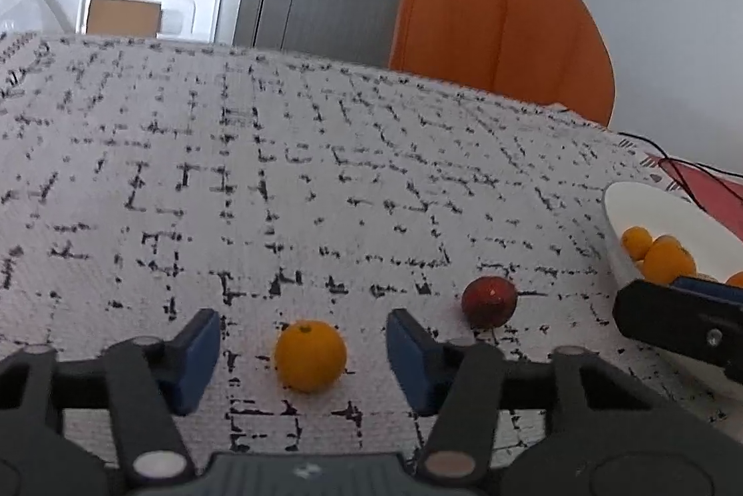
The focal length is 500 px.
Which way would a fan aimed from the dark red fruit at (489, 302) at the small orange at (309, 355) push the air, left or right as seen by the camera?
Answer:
Left
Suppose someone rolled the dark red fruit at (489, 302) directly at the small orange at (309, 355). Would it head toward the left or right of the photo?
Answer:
Left
